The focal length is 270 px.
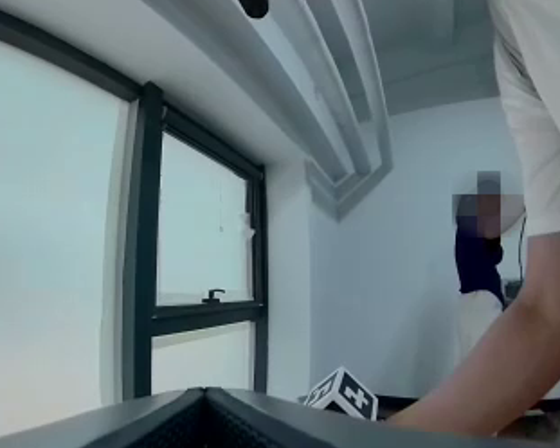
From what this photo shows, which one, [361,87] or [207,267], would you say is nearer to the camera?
[207,267]

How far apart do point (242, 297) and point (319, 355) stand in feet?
1.940

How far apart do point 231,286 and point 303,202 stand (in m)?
0.633

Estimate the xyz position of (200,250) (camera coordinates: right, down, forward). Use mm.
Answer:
(-353, 120, 1188)

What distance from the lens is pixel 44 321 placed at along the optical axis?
52.0 cm

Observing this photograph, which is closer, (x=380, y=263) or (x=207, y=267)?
(x=207, y=267)

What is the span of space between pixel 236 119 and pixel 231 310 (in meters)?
0.919

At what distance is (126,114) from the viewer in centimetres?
91.4

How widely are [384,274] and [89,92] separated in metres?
2.289

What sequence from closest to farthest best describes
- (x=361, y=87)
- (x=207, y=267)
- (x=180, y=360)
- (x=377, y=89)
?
(x=180, y=360), (x=207, y=267), (x=377, y=89), (x=361, y=87)

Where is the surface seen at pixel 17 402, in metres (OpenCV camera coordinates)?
(-0.646, 0.465, 0.391)

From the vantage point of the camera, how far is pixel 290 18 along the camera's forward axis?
969 mm

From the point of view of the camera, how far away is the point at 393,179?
240.0 cm

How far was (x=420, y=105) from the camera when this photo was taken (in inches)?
96.05

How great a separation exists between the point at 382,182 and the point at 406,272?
775mm

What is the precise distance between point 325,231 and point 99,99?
177.9 cm

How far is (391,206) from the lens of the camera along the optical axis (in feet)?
7.733

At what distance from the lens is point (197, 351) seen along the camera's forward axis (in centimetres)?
106.5

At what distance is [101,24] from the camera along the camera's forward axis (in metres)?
0.614

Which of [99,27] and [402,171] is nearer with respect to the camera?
[99,27]

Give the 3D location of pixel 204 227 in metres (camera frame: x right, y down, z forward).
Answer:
(-0.349, 0.013, 1.240)

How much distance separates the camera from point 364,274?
7.589 ft

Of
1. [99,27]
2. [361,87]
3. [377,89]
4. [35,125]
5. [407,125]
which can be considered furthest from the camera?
[361,87]
